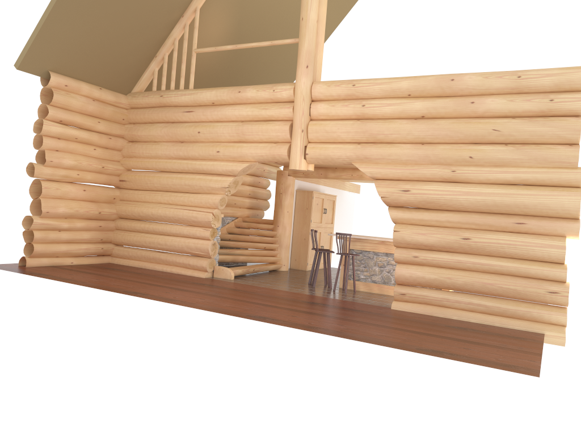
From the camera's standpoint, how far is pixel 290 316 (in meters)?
8.06

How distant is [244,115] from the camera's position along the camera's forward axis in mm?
11476

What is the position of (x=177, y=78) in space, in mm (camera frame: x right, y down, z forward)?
(-3123, -3878, 13950)

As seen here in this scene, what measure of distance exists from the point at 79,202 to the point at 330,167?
6574 millimetres

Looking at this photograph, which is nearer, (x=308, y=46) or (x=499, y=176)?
(x=499, y=176)

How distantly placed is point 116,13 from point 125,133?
3029mm

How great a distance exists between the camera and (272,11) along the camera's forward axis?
47.5 feet

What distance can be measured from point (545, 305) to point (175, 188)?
27.6 ft

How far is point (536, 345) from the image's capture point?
24.3 feet

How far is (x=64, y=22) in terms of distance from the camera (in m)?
10.6

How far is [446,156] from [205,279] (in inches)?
232

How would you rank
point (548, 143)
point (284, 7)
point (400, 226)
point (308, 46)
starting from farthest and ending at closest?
point (284, 7), point (308, 46), point (400, 226), point (548, 143)

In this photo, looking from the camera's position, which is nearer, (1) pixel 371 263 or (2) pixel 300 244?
(1) pixel 371 263

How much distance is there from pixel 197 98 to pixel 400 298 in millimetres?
6662

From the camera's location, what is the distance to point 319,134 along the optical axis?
10.5 meters

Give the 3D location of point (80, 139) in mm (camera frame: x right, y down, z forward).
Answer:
(-4988, -1856, 11972)

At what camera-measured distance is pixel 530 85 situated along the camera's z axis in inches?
343

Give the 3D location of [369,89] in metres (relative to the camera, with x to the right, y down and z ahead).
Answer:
(1.57, -2.56, 10.07)

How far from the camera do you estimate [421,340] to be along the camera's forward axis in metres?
7.13

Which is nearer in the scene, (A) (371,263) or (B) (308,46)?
(B) (308,46)

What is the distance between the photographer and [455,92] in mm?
9354

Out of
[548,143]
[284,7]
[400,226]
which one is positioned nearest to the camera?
[548,143]

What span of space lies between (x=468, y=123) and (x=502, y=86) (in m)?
0.85
